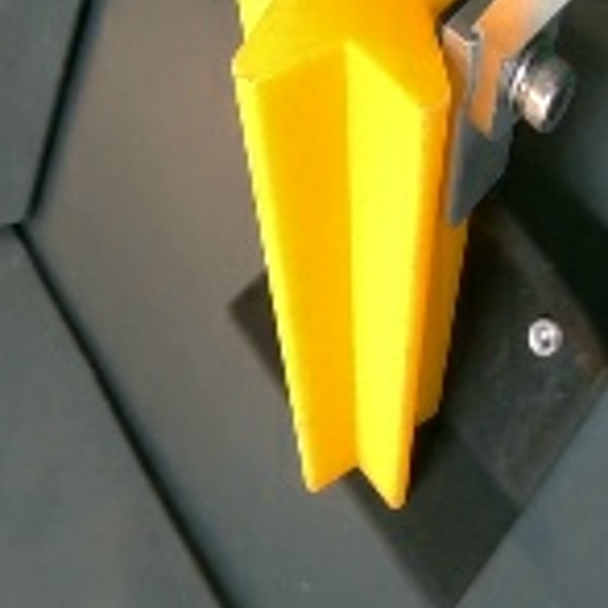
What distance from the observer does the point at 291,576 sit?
0.314 metres

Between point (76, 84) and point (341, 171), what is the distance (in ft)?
0.935

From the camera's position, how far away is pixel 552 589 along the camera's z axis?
231 mm

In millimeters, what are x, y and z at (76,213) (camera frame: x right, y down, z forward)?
(-131, -40, 386)

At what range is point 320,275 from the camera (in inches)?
5.91

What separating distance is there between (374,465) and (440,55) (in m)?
0.126

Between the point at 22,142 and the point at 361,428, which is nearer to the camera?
the point at 361,428

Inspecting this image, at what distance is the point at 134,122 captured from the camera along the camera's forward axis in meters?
0.344

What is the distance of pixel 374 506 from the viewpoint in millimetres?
233

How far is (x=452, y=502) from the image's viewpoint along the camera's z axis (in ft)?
0.756

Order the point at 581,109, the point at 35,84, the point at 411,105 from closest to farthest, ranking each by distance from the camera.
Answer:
1. the point at 411,105
2. the point at 581,109
3. the point at 35,84

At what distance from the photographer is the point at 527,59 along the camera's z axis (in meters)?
0.103

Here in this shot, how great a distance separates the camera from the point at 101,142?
36.4 cm

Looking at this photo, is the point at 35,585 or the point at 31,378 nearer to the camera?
the point at 35,585

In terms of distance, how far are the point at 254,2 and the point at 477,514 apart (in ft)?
0.517

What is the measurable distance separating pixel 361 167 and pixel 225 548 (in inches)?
9.70

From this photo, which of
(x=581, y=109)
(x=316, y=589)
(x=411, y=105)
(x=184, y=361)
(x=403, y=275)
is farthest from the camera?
(x=184, y=361)

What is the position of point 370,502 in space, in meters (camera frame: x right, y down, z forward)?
(0.024, 0.053, 0.233)

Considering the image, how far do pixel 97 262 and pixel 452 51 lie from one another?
306 mm

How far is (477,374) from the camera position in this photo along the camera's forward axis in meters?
0.231

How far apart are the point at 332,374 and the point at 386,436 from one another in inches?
1.01

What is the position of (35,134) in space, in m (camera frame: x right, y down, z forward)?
(-0.155, -0.074, 0.384)

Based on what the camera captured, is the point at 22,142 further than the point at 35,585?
Yes
